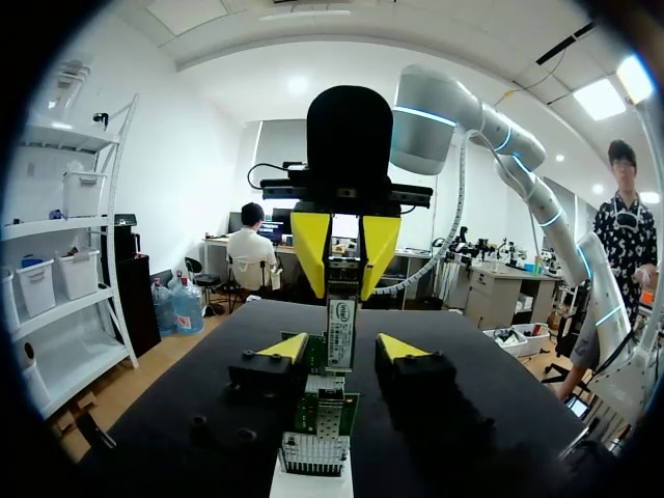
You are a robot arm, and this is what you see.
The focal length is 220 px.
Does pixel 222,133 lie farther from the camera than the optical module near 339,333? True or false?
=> True.
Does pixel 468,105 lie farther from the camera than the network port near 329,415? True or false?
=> True.
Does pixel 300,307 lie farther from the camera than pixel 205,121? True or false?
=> False.
